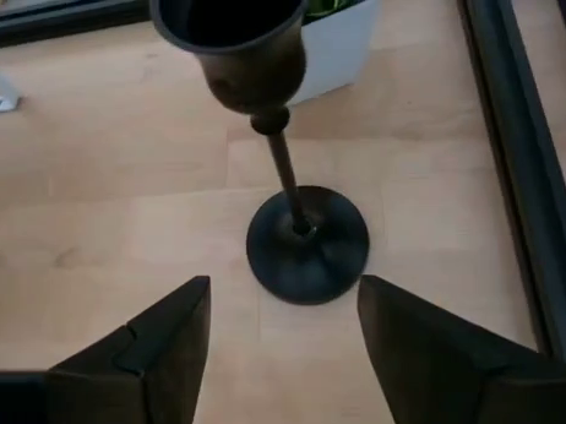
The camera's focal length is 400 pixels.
Q: Planning a pinch grasp on the dark hollow round form @ (306, 267): how wide is it?
A: 6.9 centimeters.
Q: How far is the dark hollow round form @ (306, 267) to the black candle holder @ (309, 243)?
A: 1.4 centimeters.
Q: Tell me how far into the scene the black candle holder sits, measured from the camera.
A: 22.5 centimeters.
